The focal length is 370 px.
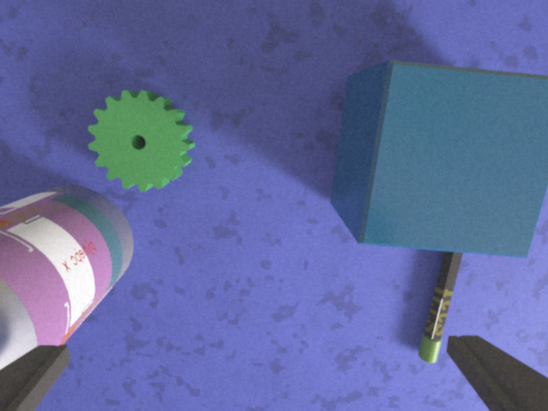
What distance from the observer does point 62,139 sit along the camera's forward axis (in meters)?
0.172

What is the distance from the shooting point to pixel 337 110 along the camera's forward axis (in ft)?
0.564

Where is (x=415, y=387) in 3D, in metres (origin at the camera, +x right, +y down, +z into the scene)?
(0.081, 0.105, 0.213)

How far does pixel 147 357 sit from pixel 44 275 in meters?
0.108

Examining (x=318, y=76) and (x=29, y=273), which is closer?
(x=29, y=273)

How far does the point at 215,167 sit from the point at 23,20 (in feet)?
0.344

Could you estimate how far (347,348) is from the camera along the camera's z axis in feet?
0.672

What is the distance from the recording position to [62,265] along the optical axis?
125mm

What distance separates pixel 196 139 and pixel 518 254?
138 mm

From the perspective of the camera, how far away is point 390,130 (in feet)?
0.380

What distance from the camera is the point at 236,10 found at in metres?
0.160

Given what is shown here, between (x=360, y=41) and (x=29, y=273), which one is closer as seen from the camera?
(x=29, y=273)

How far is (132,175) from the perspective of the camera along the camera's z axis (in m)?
0.163

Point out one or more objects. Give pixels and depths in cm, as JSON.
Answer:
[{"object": "bottle", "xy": [4, 288], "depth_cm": 10.1}, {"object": "cube", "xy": [448, 156], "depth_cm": 11.8}, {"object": "gear", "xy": [128, 145], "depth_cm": 16.0}]

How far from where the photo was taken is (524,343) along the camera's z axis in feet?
0.678

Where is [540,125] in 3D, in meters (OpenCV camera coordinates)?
(0.084, -0.025, 0.117)

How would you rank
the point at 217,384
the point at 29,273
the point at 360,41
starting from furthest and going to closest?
the point at 217,384 → the point at 360,41 → the point at 29,273

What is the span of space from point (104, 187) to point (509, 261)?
21.0 cm
